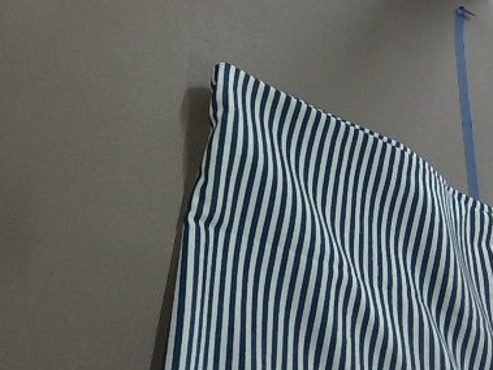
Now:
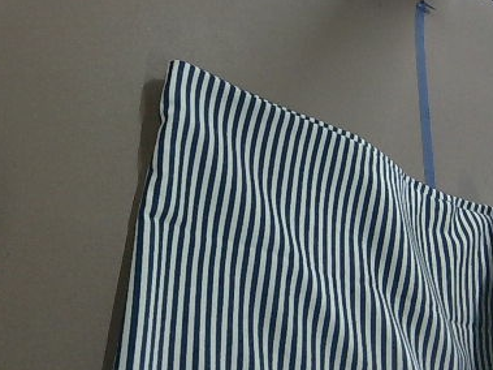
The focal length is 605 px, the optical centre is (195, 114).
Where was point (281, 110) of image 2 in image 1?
[326, 115]
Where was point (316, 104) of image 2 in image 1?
[357, 113]
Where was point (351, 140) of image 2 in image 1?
[397, 148]
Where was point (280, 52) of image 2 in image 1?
[320, 59]
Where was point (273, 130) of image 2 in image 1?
[319, 137]
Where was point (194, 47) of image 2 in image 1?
[233, 54]
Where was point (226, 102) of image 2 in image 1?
[272, 106]
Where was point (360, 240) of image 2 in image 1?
[406, 252]
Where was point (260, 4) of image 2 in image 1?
[299, 10]
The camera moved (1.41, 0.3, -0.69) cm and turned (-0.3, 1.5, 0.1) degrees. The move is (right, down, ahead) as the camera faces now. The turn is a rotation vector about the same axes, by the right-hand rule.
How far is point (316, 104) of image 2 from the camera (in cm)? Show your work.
In image 1: (357, 113)
Lens distortion: small
Corrected for the turn = (357, 113) rotated by (0.3, -1.5, -0.1) degrees = (340, 110)
Shift in x = 340 - 316 = 24 px
Pixels from centre = 340 - 195 = 145 px
Depth = (focal length * move right - pixels from centre * move ahead) / shift = (605 * 1.41 - 145 * (-0.69)) / 24 = (853.05 - (-100.05)) / 24 = 953.1 / 24 = 39.7 cm
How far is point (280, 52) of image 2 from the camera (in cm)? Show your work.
In image 1: (320, 59)
Lens distortion: small
Corrected for the turn = (320, 59) rotated by (0.3, -1.5, -0.1) degrees = (304, 56)
Shift in x = 304 - 280 = 24 px
Pixels from centre = 304 - 195 = 109 px
Depth = (focal length * move right - pixels from centre * move ahead) / shift = (605 * 1.41 - 109 * (-0.69)) / 24 = (853.05 - (-75.21)) / 24 = 928.26 / 24 = 38.7 cm
